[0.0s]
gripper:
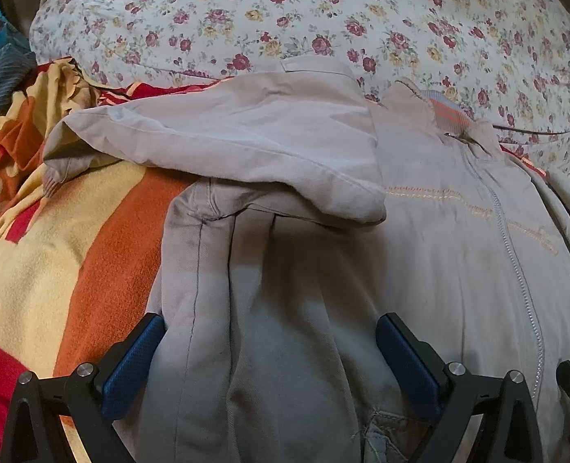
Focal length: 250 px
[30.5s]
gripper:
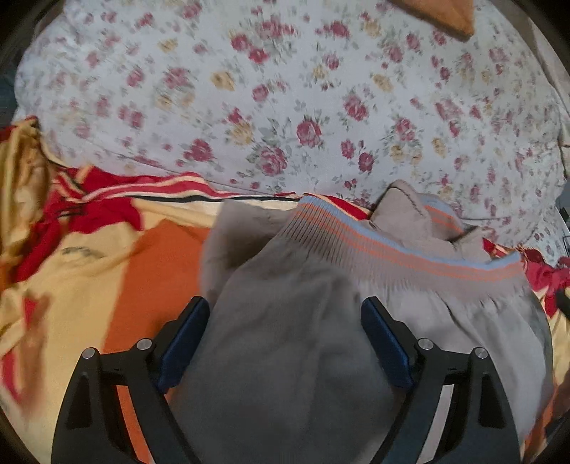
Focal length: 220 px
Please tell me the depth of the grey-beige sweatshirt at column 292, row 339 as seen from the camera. 98 mm
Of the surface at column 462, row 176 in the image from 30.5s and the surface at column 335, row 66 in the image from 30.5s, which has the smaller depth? The surface at column 335, row 66 in the image from 30.5s
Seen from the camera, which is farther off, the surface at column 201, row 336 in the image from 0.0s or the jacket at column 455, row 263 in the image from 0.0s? The jacket at column 455, row 263 in the image from 0.0s
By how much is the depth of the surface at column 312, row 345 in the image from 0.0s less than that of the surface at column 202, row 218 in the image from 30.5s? 95 mm
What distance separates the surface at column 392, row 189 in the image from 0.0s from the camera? 165 mm
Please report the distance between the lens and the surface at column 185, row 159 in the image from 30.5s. 208 mm
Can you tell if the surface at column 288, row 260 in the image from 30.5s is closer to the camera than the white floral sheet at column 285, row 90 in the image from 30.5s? Yep
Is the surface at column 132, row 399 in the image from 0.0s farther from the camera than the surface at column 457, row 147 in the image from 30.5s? Nope
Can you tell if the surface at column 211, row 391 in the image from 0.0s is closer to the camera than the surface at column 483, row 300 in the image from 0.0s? Yep
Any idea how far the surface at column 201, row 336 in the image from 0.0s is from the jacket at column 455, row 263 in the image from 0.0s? 138 mm
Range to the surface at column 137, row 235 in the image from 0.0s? 129 mm
